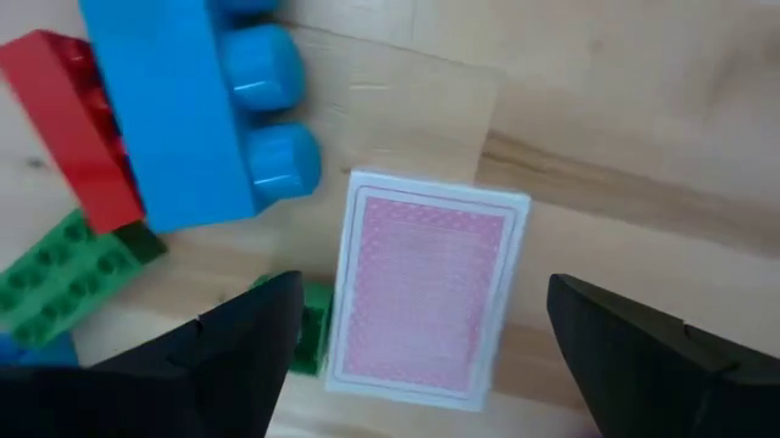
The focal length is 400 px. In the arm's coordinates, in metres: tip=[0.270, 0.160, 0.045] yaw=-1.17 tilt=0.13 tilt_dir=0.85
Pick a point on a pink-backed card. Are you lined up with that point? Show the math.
Pink-backed card: pixel (427, 245)
Going straight down, the gripper lands at: (424, 245)
Offset right in the picture ≈ 0.001 m
Offset up in the picture ≈ 0.000 m
Picture right, in the arm's axes = (cos(yaw), sin(yaw)) = (cos(-1.17), sin(-1.17)) = (0.390, -0.921)
Picture up, in the arm's axes = (-sin(yaw), cos(yaw)) = (0.921, 0.390)
Move = offset right * picture right + offset up * picture up = 0.001 * (0.390, -0.921) + 0.000 * (0.921, 0.390) = (0.000, -0.001) m
Target = tip + move = (0.270, 0.160) + (0.000, -0.001) = (0.270, 0.159) m
Distance to move = sqrt(0.000^2 + (-0.001)^2) = 0.001 m
Lined up (within 0.02 m)? 0.001 < 0.02, so yes
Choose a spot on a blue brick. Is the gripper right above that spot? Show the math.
Blue brick: pixel (184, 111)
Going straight down, the gripper lands at: (424, 245)
Offset right in the picture ≈ -0.078 m
Offset up in the picture ≈ 0.048 m
Picture right, in the arm's axes = (cos(yaw), sin(yaw)) = (cos(-1.17), sin(-1.17)) = (0.390, -0.921)
Picture up, in the arm's axes = (-sin(yaw), cos(yaw)) = (0.921, 0.390)
Move = offset right * picture right + offset up * picture up = -0.078 * (0.390, -0.921) + 0.048 * (0.921, 0.390) = (0.014, 0.091) m
Target = tip + move = (0.270, 0.160) + (0.014, 0.091) = (0.284, 0.251) m
Distance to move = sqrt(0.014^2 + 0.091^2) = 0.092 m
Lined up (within 0.02 m)? 0.092 >= 0.02, so no
